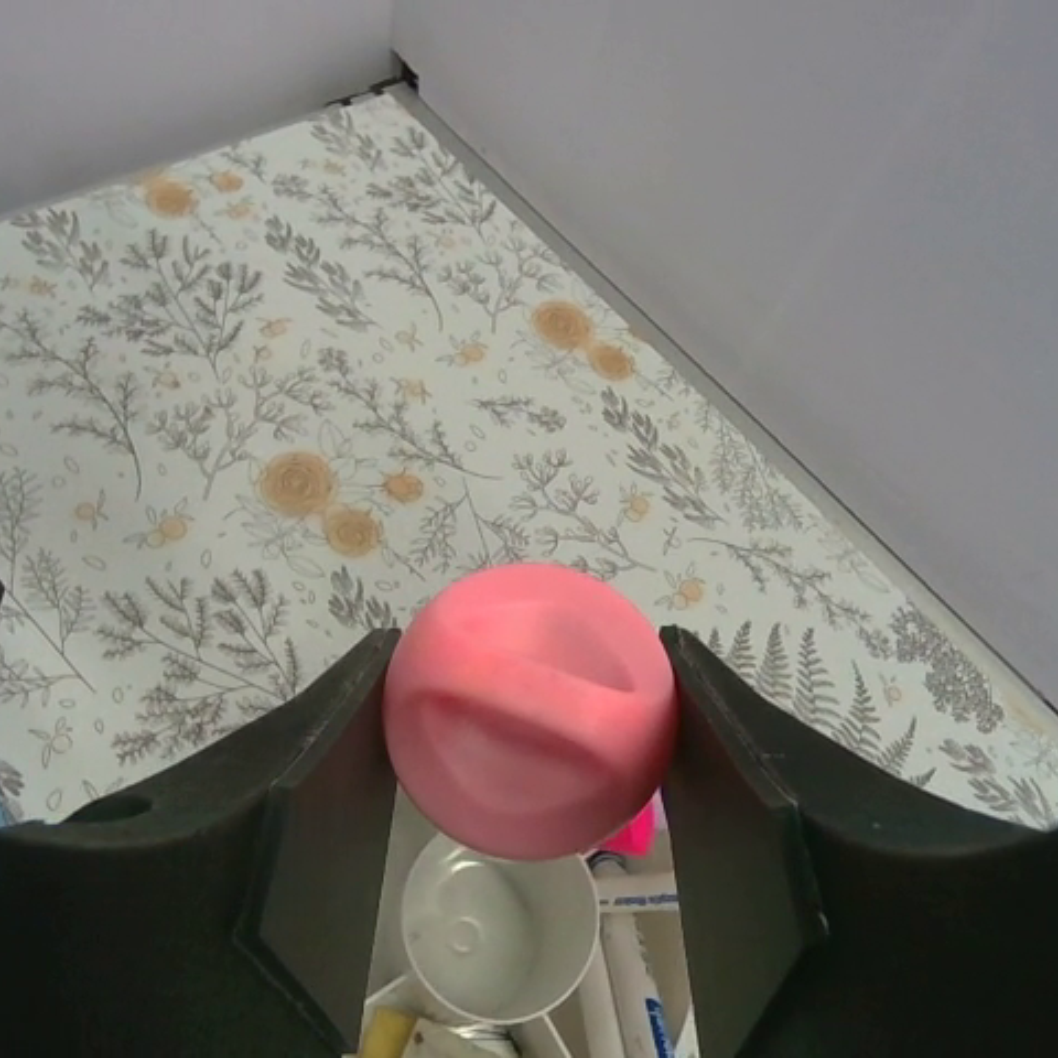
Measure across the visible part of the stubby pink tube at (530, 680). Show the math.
Real span ≈ 4.3 cm
Edge pixels: (530, 565), (530, 858)
Apparent span = 858 - 565 = 293 px
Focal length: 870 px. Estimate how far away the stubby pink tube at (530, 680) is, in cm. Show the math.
Distance = focal length * real span / apparent span = 870 * 4.3 / 293 = 12.8 cm
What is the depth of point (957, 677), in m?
0.487
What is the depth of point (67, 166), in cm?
55.2
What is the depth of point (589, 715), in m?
0.121
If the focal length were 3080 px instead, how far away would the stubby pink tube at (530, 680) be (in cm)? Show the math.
Distance = focal length * real span / apparent span = 3080 * 4.3 / 293 = 45.2 cm
